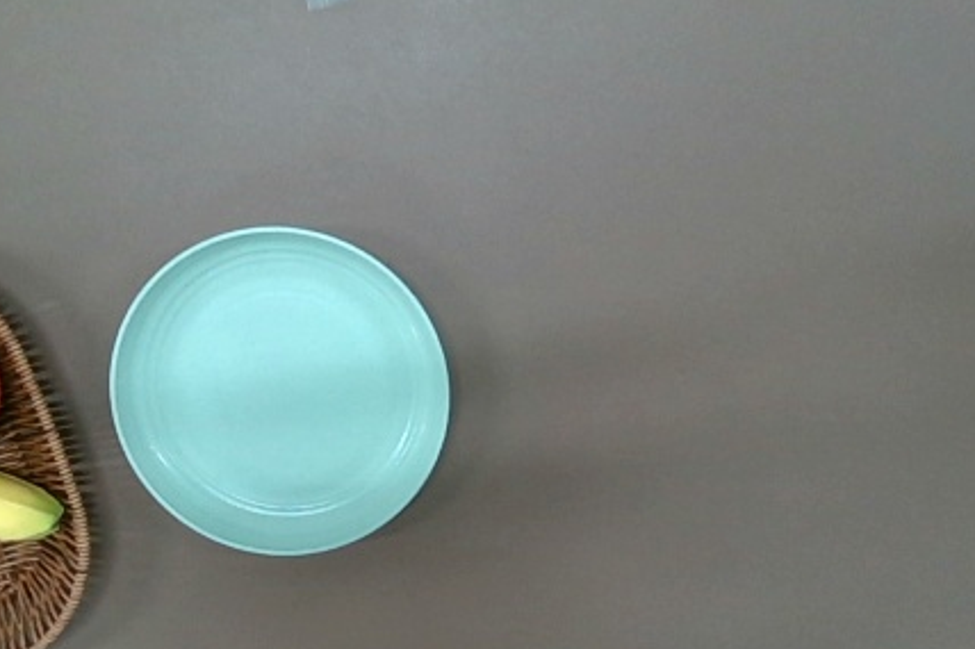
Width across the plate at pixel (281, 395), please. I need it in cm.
19.7 cm.
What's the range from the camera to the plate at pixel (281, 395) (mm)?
536 mm.
